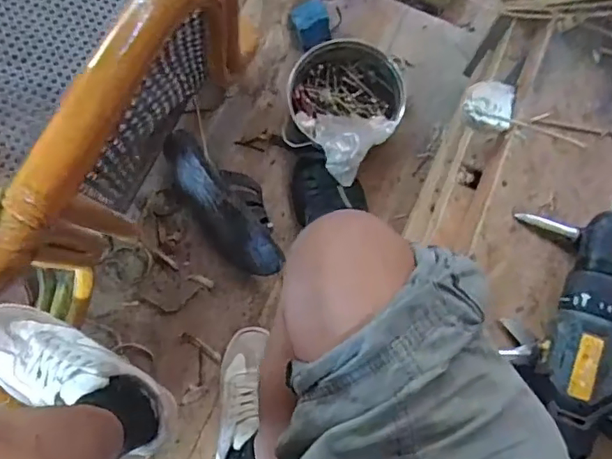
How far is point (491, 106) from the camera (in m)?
0.553
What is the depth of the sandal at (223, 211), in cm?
76.7
